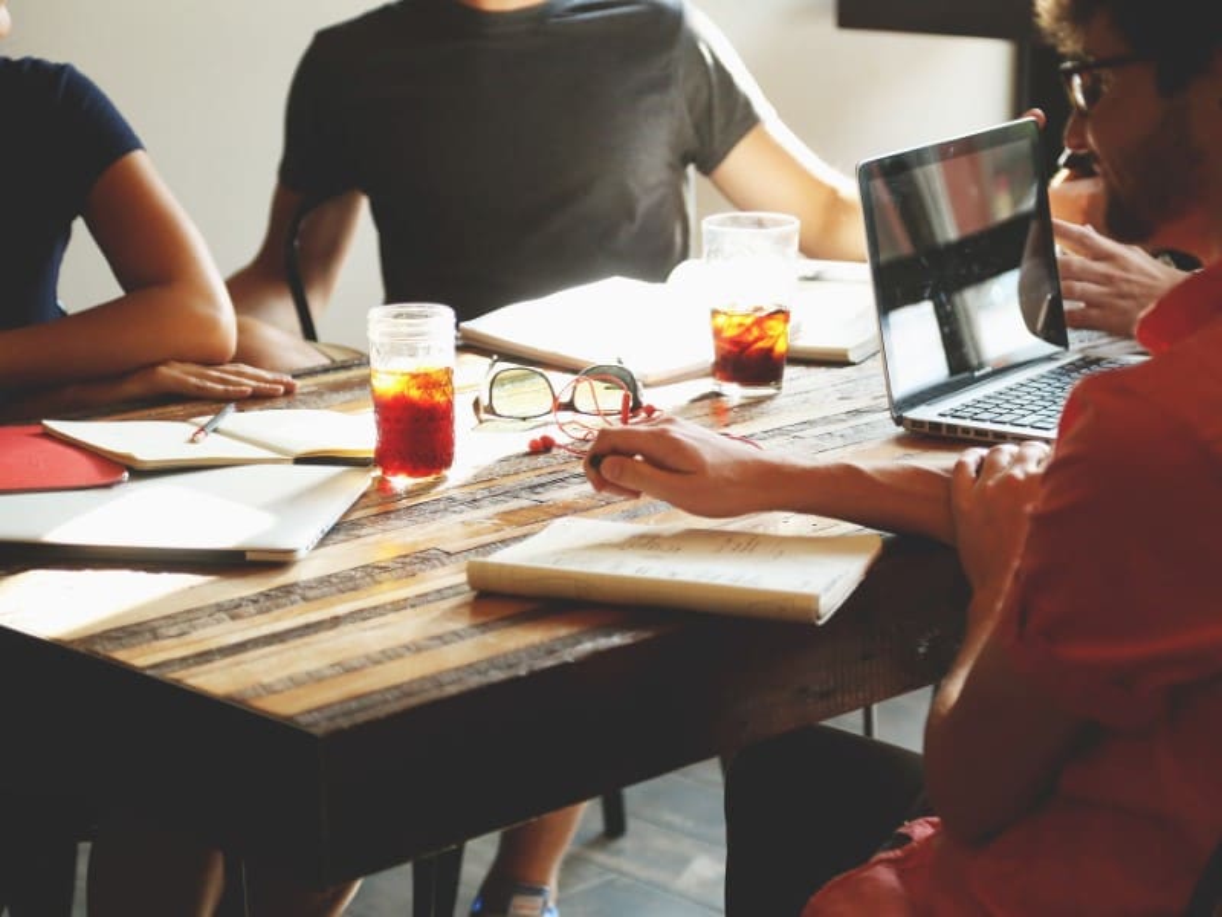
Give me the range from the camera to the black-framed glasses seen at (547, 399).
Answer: 2.0 metres
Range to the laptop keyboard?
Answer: 2.0 metres
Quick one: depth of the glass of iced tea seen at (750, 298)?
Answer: 2.0 metres
